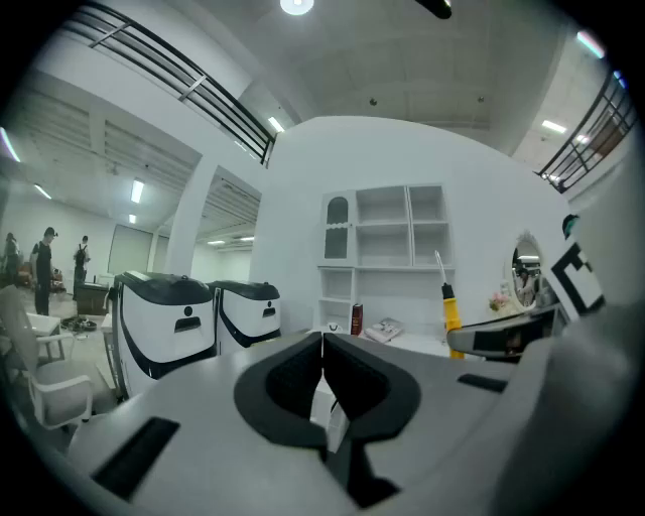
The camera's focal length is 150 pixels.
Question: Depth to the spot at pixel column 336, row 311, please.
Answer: ~1.35 m

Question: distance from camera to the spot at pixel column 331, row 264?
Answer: ~1.18 m

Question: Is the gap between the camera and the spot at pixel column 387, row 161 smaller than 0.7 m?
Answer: no

